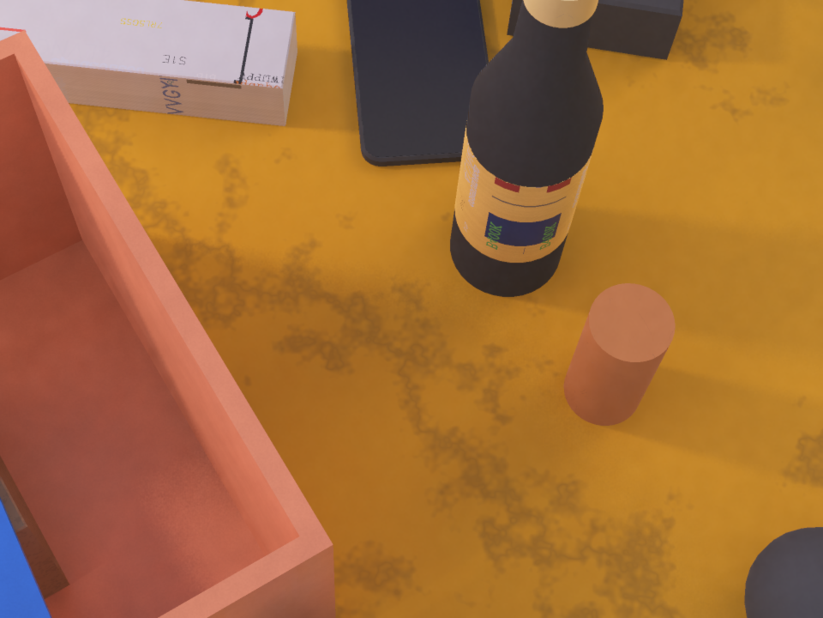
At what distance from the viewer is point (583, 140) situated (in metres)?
0.615

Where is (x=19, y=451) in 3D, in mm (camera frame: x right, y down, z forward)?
(-193, 70, 689)

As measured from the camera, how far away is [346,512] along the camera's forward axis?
68.5 centimetres

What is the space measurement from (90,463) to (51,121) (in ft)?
0.609

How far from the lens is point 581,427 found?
70.9cm

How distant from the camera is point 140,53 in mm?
748

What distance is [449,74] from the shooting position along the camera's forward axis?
78.7 centimetres

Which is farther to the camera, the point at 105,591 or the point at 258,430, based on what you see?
the point at 105,591

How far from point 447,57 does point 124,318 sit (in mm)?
234

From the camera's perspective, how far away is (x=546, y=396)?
716 millimetres

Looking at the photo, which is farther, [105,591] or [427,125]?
[427,125]

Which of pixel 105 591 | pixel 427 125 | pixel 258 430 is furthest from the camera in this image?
pixel 427 125

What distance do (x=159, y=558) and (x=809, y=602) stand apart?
300 millimetres

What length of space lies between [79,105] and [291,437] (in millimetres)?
230

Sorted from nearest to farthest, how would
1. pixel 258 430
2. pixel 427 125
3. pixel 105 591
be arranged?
pixel 258 430
pixel 105 591
pixel 427 125

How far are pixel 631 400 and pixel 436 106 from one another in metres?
0.206

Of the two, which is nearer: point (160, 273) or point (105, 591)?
point (160, 273)

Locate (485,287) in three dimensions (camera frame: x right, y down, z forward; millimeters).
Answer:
(39, -11, 734)

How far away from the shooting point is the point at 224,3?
31.96 inches

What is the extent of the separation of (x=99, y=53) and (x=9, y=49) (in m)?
0.161

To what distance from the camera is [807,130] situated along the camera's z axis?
791 millimetres

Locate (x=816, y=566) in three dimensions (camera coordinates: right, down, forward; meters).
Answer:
(0.179, 0.113, 0.617)

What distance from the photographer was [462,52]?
0.794m
